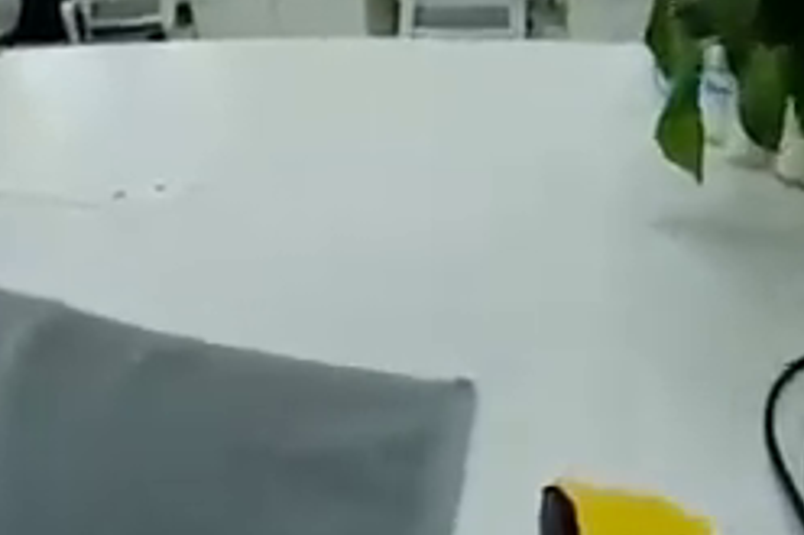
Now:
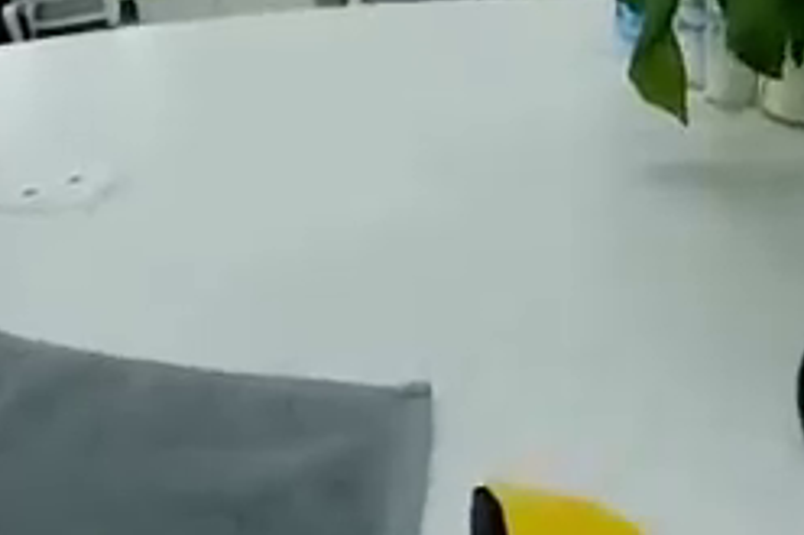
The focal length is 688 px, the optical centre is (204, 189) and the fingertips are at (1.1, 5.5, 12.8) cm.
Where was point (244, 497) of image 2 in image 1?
[314, 468]
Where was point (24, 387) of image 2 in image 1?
[121, 362]
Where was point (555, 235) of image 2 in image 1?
[578, 268]
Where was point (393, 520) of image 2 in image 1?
[434, 505]
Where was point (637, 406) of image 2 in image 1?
[633, 413]
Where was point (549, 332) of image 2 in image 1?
[568, 348]
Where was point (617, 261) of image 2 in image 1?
[628, 294]
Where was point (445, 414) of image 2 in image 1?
[484, 409]
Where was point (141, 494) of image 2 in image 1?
[225, 458]
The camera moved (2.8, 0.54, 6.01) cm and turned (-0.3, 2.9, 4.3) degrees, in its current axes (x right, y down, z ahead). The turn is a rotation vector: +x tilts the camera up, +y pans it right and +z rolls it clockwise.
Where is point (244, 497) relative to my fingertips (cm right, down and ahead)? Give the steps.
Match in image 1: (314, 468)
Lens distortion: too large to triangulate
Estimated depth ~ 20.9 cm
Right of the camera ~ 1.3 cm
Down from the camera ~ 10.1 cm
Offset = (right, down, depth) - fingertips = (1.3, 10.1, 20.9) - (1.1, 5.5, 12.8) = (0.2, 4.6, 8.1) cm
Between the fingers? no
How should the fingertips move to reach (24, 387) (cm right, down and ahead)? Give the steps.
Match in image 1: (121, 362)
Lens distortion: too large to triangulate
Estimated depth ~ 28.3 cm
Right of the camera ~ -7.8 cm
Down from the camera ~ 8.6 cm
Offset = (right, down, depth) - fingertips = (-7.8, 8.6, 28.3) - (1.1, 5.5, 12.8) = (-8.9, 3.1, 15.5) cm
Between the fingers? no
